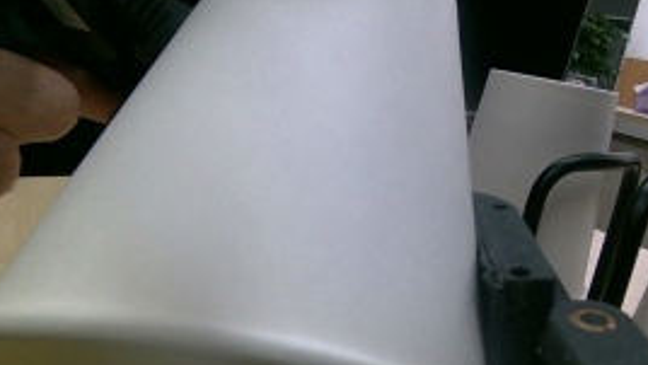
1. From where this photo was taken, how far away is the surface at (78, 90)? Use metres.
0.174 m
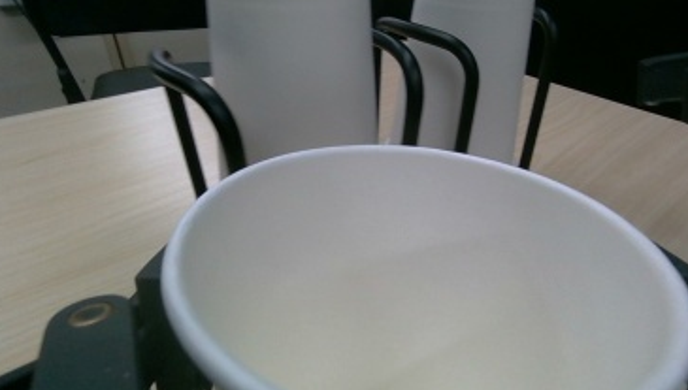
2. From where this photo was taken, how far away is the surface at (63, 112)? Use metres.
0.416 m
